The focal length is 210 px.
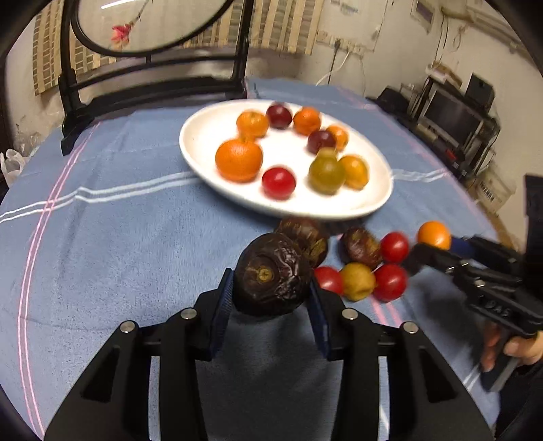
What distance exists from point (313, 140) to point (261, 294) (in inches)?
8.16

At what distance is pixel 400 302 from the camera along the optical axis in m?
0.146

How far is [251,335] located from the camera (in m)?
0.119

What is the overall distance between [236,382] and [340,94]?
723 millimetres

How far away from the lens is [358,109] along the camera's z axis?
479mm

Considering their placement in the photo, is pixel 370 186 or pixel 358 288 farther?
pixel 370 186

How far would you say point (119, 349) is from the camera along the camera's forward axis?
0.164 feet

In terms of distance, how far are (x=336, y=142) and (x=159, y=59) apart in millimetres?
328

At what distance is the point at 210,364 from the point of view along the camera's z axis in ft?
0.335

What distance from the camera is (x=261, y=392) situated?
0.310 ft

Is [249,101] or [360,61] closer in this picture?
[249,101]

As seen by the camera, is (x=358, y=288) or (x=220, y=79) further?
(x=220, y=79)

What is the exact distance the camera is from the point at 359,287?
0.131 m

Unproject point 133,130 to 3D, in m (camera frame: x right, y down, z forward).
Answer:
(-0.212, -0.146, 0.254)

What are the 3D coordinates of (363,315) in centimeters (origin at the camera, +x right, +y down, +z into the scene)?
(3.8, 3.8, 7.3)

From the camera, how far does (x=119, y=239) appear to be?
143 millimetres

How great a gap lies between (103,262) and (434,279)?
0.313 meters

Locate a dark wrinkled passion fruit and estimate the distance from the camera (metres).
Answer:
[272, 275], 0.101 metres
